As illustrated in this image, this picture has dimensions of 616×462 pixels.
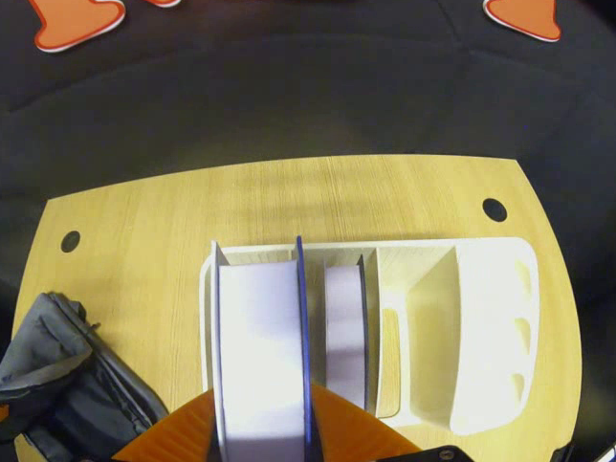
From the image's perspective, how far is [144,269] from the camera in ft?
1.487

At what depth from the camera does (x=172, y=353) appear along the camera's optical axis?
14.82 inches

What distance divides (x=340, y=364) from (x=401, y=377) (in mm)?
244

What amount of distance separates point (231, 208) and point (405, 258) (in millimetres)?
323

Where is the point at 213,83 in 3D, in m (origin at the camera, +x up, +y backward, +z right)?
(0.227, -0.352, -0.114)

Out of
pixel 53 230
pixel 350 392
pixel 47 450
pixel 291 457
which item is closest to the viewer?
pixel 291 457

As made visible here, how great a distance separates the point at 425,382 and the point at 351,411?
0.868 feet

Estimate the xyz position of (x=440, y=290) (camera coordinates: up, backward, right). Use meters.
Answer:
(-0.067, -0.302, 0.144)

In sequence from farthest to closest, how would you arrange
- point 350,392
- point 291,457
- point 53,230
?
point 53,230 → point 350,392 → point 291,457

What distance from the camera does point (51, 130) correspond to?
346mm

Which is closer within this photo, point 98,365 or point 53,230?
point 98,365

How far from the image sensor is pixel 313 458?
3.00 inches

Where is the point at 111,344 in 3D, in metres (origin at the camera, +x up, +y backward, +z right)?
(-0.199, -0.375, -0.304)

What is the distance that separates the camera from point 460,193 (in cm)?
52.6

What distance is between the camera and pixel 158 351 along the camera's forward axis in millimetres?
377

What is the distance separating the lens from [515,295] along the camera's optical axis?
261mm

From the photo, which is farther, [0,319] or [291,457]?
[0,319]

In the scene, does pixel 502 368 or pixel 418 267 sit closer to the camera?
pixel 502 368

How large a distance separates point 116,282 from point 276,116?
0.409 m

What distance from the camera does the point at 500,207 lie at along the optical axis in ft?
1.679

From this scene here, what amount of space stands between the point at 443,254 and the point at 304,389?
0.779 feet

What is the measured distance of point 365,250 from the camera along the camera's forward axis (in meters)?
0.283

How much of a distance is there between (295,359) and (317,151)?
48.7 centimetres
